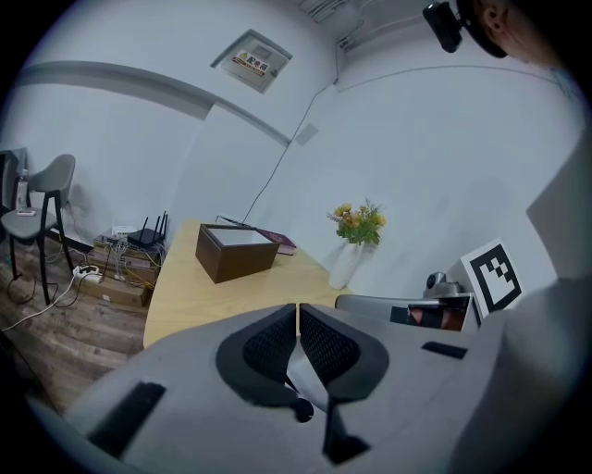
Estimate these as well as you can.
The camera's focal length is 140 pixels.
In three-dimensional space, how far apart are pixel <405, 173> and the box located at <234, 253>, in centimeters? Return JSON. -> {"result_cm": 66.4}
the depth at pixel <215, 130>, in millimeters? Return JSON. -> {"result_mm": 768}
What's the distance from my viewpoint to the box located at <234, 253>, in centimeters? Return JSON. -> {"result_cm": 30.3}
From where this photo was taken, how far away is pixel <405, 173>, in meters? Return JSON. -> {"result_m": 0.446}
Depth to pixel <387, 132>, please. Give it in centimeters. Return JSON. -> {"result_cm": 51.6}
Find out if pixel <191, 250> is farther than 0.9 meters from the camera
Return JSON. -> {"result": false}
